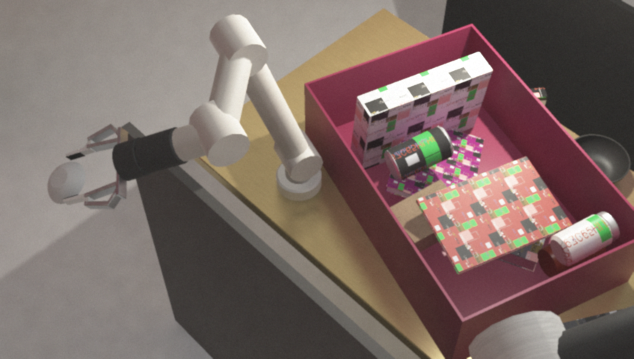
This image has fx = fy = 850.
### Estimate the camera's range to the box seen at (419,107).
1.70 m

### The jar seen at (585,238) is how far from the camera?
1.53 m

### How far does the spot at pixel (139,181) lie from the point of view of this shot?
1.81 m

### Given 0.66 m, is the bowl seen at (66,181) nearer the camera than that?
No

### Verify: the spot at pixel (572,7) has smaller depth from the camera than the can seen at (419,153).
No

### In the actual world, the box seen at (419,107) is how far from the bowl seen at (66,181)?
0.69 m

